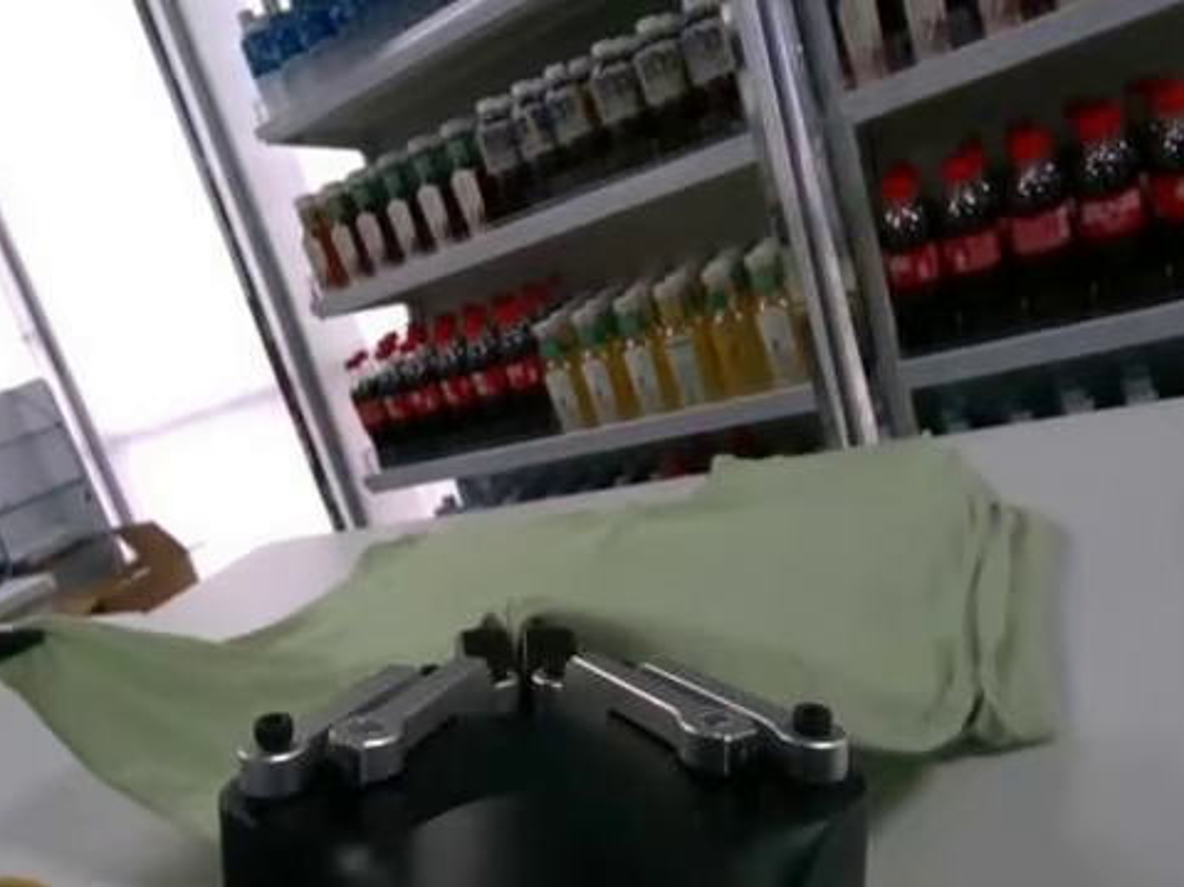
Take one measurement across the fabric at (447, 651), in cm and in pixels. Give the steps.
Real span ≈ 55.5 cm
Edge pixels: (28, 699), (1052, 583)
Apparent span = √((1052 - 28)² + (699 - 583)²) = 1031 px
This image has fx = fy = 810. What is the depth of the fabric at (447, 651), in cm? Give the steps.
Distance from the camera = focal length × real span / apparent span = 810 × 55.5 / 1031 = 43.6 cm
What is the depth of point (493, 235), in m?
1.328
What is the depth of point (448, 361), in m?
1.468
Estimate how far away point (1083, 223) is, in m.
0.962
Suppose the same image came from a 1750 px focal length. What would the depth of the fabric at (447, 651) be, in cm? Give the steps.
Distance from the camera = focal length × real span / apparent span = 1750 × 55.5 / 1031 = 94.2 cm
